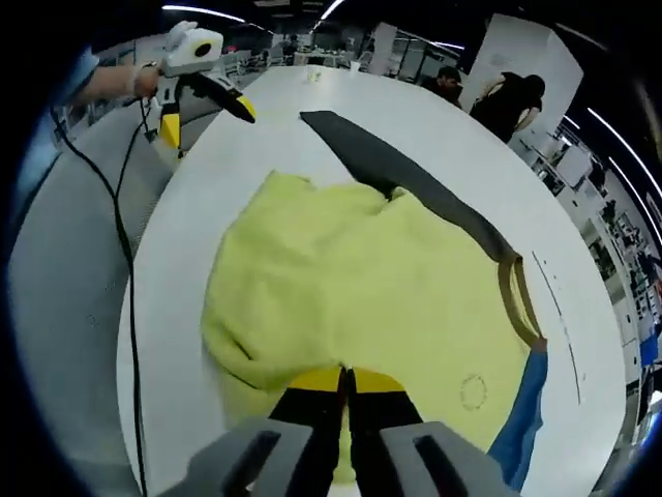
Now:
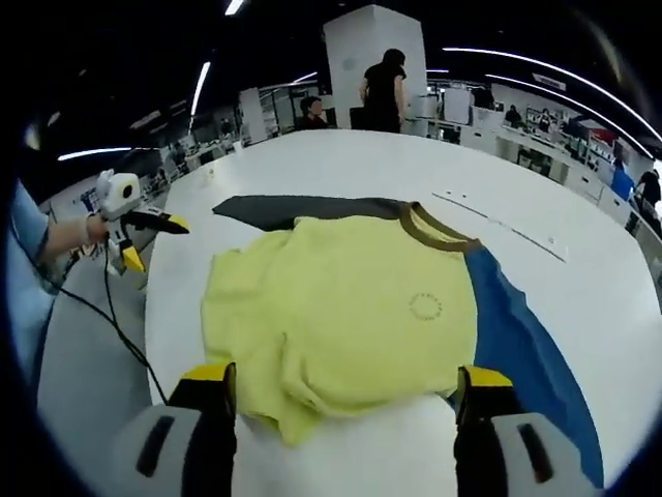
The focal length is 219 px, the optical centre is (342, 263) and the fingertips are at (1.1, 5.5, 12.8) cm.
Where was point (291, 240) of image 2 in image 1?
[382, 215]
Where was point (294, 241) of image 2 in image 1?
[385, 219]
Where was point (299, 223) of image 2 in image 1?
[401, 197]
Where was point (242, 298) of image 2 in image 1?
[286, 257]
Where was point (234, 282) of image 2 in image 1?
[285, 226]
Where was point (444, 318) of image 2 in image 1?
[480, 412]
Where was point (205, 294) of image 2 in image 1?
[239, 217]
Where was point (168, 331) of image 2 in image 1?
[172, 240]
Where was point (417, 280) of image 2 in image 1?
[483, 357]
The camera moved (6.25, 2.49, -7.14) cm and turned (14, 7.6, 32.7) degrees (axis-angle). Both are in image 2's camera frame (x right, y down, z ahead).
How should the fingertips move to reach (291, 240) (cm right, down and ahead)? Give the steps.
In image 1: (382, 215)
Lens distortion: small
With the camera's turn undone = (382, 215) rotated by (-14, -7.6, -32.7) degrees = (337, 261)
Parallax in x = 337 - 291 = 46 px
Pixels from centre = 337 - 342 = -5 px
Depth = (focal length × move right - pixels from centre × move ahead) / parallax = (219 × 6.25 - (-5) × (-7.14)) / 46 = (1368.75 - 35.7) / 46 = 1333.05 / 46 = 29.0 cm
Right of the camera ≈ -6.9 cm
Down from the camera ≈ -3.1 cm
From the fingertips = (right, down, depth) - fingertips = (-6.9, -3.1, 29.0) - (1.1, 5.5, 12.8) = (-8.0, -8.6, 16.2) cm
Between the fingers? no
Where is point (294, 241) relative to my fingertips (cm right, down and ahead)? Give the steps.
In image 1: (385, 219)
Lens distortion: small
With the camera's turn undone = (385, 219) rotated by (-14, -7.6, -32.7) degrees = (341, 263)
Parallax in x = 341 - 294 = 47 px
Pixels from centre = 341 - 342 = -1 px
Depth = (focal length × move right - pixels from centre × move ahead) / parallax = (219 × 6.25 - (-1) × (-7.14)) / 47 = (1368.75 - 7.14) / 47 = 1361.61 / 47 = 29.0 cm
Right of the camera ≈ -6.5 cm
Down from the camera ≈ -2.9 cm
From the fingertips = (right, down, depth) - fingertips = (-6.5, -2.9, 29.0) - (1.1, 5.5, 12.8) = (-7.6, -8.4, 16.2) cm
Between the fingers? no
